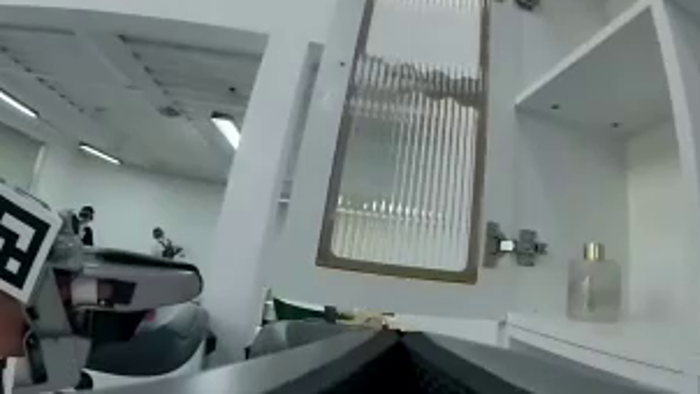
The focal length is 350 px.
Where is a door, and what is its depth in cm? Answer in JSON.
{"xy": [406, 112], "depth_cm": 48.6}
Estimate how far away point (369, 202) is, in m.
0.444
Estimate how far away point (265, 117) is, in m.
1.532
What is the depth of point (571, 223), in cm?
49.7
